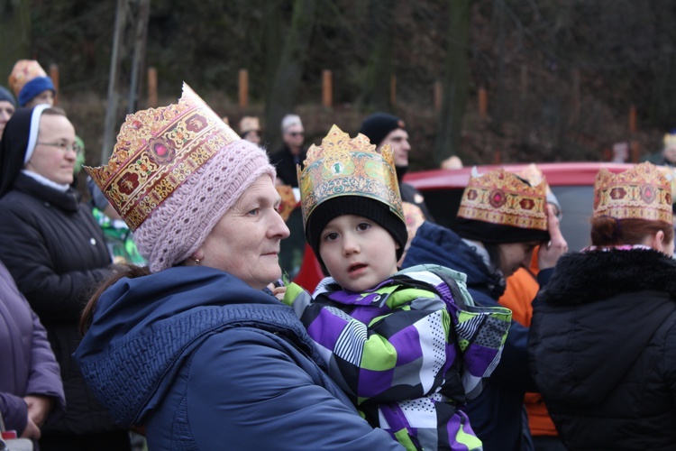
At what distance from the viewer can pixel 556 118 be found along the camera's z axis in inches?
1134

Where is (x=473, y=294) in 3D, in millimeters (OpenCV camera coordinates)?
(551, 280, 3488)

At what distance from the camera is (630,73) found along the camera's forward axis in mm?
33844

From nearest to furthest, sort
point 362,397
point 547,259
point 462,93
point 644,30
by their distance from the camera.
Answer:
1. point 362,397
2. point 547,259
3. point 462,93
4. point 644,30

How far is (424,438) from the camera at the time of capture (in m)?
2.36

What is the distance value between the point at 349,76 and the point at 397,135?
2080cm

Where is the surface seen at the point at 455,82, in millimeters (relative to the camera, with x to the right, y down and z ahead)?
(2824, -3429, 20625)

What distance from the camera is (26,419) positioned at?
10.9 feet

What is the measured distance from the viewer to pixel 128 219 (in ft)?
7.39

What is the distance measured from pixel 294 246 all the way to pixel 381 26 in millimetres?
15713

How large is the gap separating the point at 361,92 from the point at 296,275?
19.8 meters

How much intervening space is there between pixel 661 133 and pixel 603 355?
30601mm

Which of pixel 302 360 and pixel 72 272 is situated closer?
pixel 302 360

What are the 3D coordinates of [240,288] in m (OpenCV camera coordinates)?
(-0.23, 0.15, 2.06)

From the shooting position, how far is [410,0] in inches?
872

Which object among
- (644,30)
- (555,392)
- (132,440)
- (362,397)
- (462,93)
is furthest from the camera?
(644,30)

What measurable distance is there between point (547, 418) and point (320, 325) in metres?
1.93

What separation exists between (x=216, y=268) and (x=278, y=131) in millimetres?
15583

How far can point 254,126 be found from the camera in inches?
415

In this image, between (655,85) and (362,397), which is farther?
(655,85)

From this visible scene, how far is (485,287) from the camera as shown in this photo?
3602 millimetres

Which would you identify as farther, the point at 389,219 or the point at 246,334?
the point at 389,219

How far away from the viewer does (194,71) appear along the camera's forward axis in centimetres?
2559
